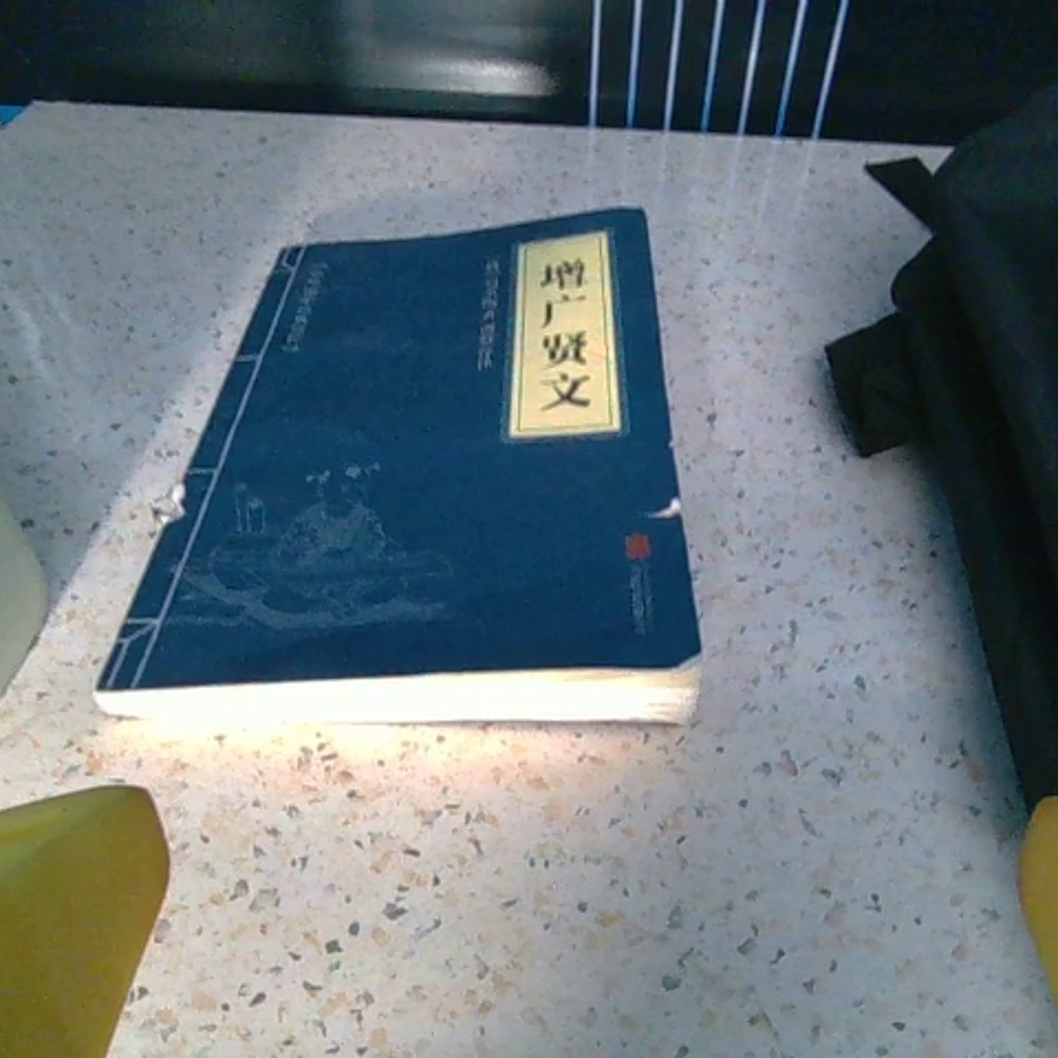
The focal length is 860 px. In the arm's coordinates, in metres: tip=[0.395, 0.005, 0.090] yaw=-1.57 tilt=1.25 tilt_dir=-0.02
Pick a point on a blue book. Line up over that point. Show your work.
Blue book: at (424, 527)
Going straight down, the gripper lands at: (567, 1036)
Offset right in the image ≈ -0.038 m
Offset up in the image ≈ 0.106 m
Image right, in the arm's axes = (cos(yaw), sin(yaw)) = (cos(-1.57), sin(-1.57)) = (0.001, -1.000)
Image up, in the arm's axes = (-sin(yaw), cos(yaw)) = (1.000, 0.001)
Move = offset right × image right + offset up × image up = -0.038 × (0.001, -1.000) + 0.106 × (1.000, 0.001) = (0.106, 0.038) m
New position = tip + move = (0.395, 0.005) + (0.106, 0.038) = (0.501, 0.043) m
Distance to move = √(0.106² + 0.038²) = 0.113 m
Lined up already (within 0.02 m)? 0.113 ≥ 0.02, so no
